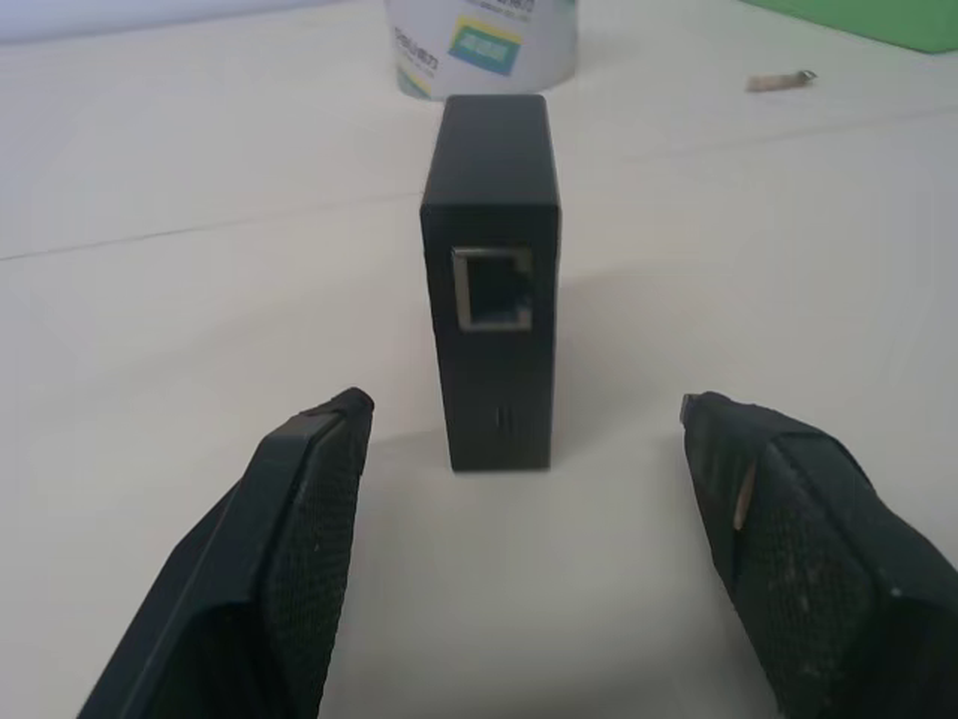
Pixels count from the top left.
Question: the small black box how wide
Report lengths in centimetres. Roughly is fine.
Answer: about 2 cm

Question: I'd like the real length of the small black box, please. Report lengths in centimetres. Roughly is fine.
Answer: about 7 cm

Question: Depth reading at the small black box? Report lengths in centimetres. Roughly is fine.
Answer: about 9 cm

